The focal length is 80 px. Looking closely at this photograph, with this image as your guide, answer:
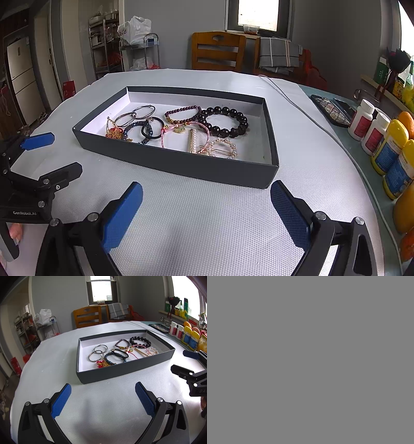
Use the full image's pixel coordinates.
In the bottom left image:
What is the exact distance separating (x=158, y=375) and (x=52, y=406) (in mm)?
218

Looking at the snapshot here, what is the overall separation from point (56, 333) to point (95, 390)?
1153 millimetres

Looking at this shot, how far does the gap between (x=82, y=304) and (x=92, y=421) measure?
1321 millimetres

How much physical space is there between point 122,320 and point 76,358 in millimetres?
1083

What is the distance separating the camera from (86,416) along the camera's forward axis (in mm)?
116

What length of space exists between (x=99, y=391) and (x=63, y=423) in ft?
0.331

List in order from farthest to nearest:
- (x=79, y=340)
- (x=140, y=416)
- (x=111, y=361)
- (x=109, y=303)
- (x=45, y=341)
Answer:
(x=109, y=303)
(x=45, y=341)
(x=79, y=340)
(x=111, y=361)
(x=140, y=416)

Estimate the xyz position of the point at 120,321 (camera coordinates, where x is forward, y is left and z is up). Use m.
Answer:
(1.067, -0.246, 0.604)

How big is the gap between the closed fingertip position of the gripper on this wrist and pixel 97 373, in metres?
0.029

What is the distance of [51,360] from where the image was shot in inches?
9.95

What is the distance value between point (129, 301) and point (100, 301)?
1.719ft

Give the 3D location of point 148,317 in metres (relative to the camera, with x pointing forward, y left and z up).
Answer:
(0.944, -0.688, 0.682)

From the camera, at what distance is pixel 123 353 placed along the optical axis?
0.240 metres

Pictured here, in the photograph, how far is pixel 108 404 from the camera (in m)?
0.132

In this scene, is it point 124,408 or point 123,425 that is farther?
point 124,408

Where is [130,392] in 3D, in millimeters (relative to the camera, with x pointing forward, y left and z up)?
(146, -55, -62)

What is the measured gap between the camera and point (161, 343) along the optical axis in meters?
0.235

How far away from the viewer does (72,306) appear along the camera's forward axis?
2.995 feet

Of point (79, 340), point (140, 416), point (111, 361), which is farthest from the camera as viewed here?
point (79, 340)

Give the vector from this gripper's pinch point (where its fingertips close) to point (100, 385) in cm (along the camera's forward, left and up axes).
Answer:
(3.5, 0.6, -1.6)

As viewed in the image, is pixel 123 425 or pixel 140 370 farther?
pixel 140 370

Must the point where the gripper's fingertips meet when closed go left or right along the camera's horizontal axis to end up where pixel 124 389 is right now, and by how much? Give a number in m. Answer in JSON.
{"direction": "right", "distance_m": 0.042}

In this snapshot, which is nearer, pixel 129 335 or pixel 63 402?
pixel 63 402

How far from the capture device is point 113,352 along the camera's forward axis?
23.5cm

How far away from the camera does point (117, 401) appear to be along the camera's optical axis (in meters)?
0.135

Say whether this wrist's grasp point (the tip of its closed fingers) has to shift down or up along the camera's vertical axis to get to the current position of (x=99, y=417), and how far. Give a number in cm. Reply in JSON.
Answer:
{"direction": "down", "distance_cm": 6.1}

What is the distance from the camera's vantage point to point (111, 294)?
100.2 centimetres
